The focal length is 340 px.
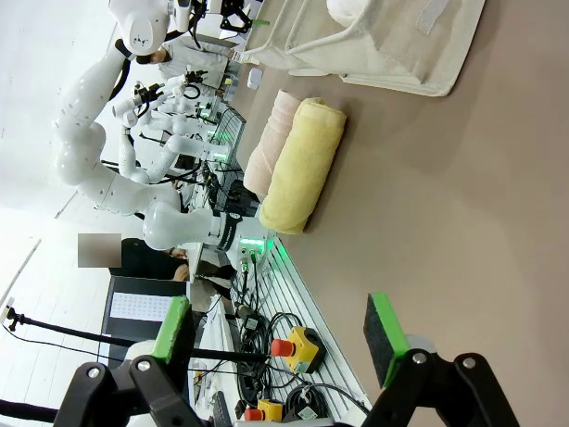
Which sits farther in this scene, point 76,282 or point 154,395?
point 76,282

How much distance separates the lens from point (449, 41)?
0.992 feet

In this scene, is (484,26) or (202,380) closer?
(484,26)

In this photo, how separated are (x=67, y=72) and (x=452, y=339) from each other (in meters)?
5.21

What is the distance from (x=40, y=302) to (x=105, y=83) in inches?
121.03

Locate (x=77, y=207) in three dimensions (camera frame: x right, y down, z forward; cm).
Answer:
(-306.6, -9.6, 429.6)

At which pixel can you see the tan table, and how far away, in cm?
(469, 224), 26.9 cm

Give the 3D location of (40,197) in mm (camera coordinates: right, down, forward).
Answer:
(-3647, -255, 4054)

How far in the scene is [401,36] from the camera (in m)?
0.28

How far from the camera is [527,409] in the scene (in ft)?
0.54

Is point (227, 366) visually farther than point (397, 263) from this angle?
Yes

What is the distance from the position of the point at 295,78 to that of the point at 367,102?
1.274 ft

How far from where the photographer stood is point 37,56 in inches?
135.72

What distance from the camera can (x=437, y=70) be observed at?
12.42 inches

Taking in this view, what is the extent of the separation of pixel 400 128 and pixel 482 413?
1.203ft

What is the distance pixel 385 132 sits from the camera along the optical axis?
0.42m

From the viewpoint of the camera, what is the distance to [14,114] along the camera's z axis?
11.768ft

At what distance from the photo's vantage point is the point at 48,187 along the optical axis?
13.619ft
